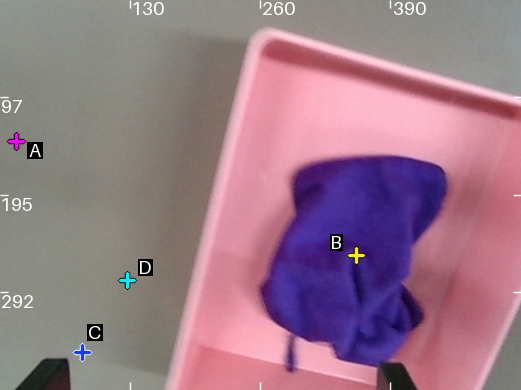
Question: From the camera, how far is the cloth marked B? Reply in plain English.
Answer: The cloth marked B is at a depth of 44.0 centimetres.

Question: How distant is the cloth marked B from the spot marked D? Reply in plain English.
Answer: The segment joining the spot marked D and the cloth marked B has a length of 22.1 centimetres.

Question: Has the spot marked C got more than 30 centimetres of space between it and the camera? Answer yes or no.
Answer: Yes.

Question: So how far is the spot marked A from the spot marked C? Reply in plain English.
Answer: The spot marked A and the spot marked C are 22.3 centimetres apart.

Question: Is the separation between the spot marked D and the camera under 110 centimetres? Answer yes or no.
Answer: Yes.

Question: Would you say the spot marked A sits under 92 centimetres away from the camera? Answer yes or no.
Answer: Yes.

